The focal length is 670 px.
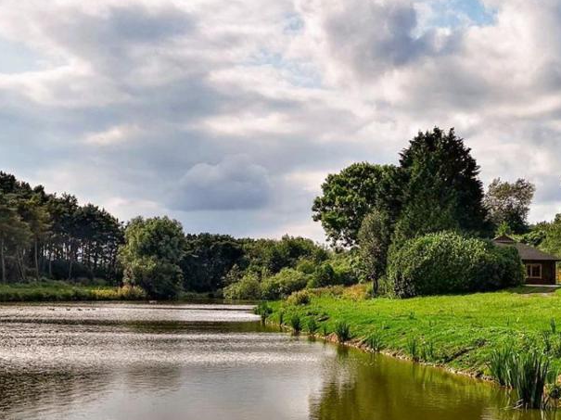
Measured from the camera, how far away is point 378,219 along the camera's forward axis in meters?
55.4

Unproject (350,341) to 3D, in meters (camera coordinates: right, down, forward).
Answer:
(3.46, 6.44, 31.88)

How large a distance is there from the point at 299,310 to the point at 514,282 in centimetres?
1507

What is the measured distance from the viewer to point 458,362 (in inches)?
832

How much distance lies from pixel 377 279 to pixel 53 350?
32.6 m

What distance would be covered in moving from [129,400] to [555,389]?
10559mm

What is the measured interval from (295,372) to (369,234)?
112ft

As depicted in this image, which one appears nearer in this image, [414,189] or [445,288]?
[445,288]

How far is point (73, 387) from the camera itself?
61.9 ft

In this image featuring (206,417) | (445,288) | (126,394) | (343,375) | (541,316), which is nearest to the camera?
(206,417)

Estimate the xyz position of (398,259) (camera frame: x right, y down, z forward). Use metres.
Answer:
(8.52, 3.57, 47.19)

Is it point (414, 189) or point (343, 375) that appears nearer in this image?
point (343, 375)

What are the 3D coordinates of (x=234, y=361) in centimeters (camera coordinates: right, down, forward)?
(-171, 574, 2513)

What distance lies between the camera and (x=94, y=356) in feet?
86.4

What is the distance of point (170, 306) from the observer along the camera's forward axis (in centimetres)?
7917

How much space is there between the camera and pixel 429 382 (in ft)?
63.5

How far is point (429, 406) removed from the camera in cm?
1567

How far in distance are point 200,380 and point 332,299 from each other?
36254 mm

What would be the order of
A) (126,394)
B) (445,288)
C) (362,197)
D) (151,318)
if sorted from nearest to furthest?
(126,394) → (445,288) → (151,318) → (362,197)

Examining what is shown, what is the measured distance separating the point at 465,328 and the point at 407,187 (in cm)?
3332

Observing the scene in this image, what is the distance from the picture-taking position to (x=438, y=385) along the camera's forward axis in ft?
61.7

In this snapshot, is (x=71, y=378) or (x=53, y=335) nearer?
(x=71, y=378)

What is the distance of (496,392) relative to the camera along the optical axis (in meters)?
17.2
